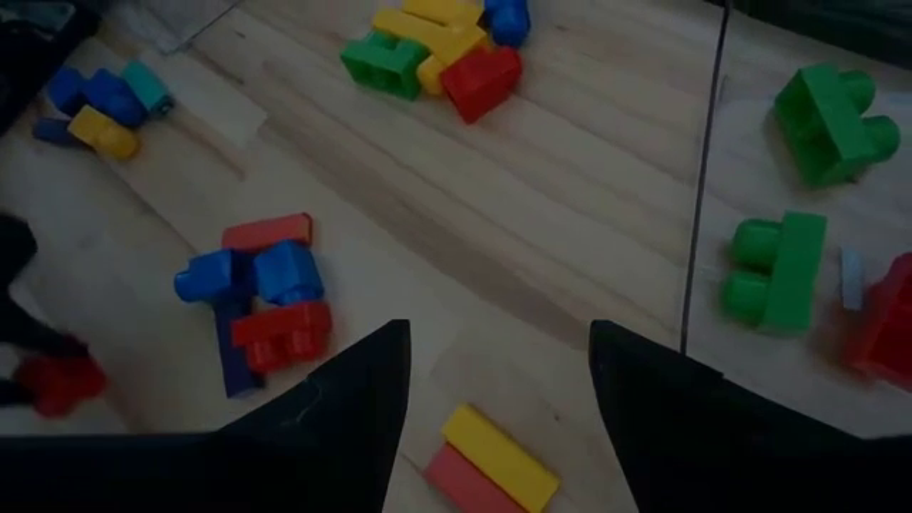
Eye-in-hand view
Q: Which way does the green brick at (841,141) slide in the picture if it's pulled toward the red block at (479,80), right or left?
A: left
Q: To slide the green brick at (841,141) toward the red block at (479,80), which way do I push it, left or right, from the camera's view?
A: left
